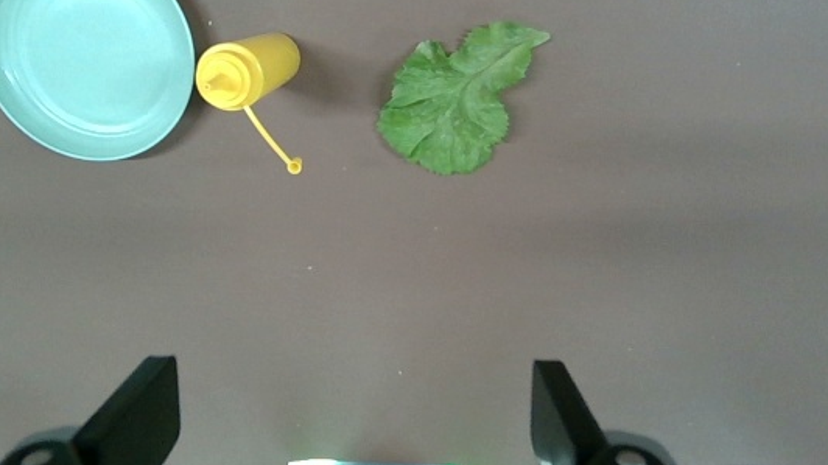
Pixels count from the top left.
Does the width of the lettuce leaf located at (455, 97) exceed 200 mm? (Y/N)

N

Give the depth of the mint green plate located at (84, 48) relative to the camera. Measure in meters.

About 0.552 m.

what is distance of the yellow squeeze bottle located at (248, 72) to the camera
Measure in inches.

16.0 in from the camera.

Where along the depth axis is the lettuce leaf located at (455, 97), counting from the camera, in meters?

Maybe 0.545 m.

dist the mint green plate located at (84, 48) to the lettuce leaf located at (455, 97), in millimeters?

Close to 343 mm.

